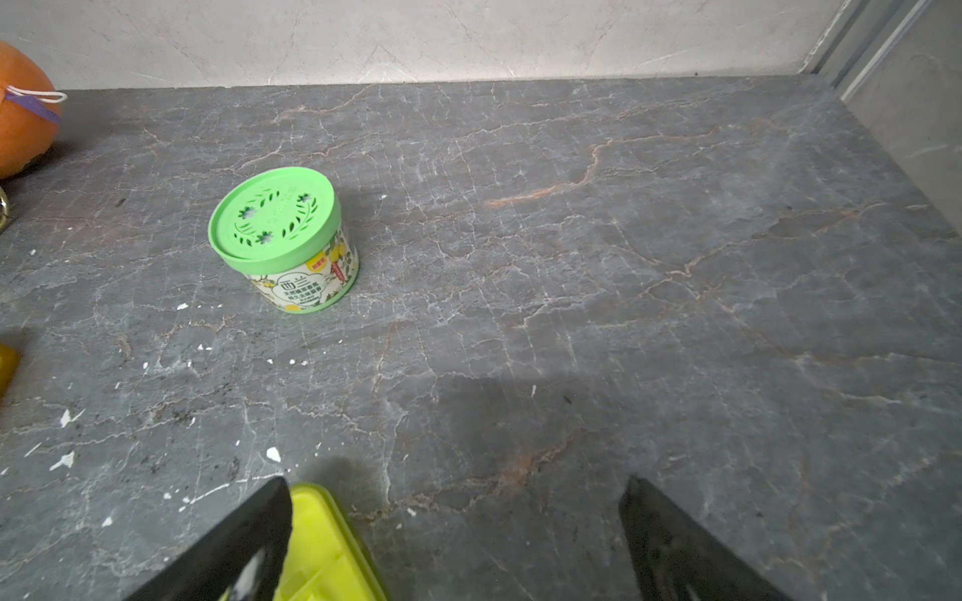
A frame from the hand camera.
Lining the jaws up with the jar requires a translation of 10 cm to the left and 4 cm up.
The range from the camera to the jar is 18 cm.
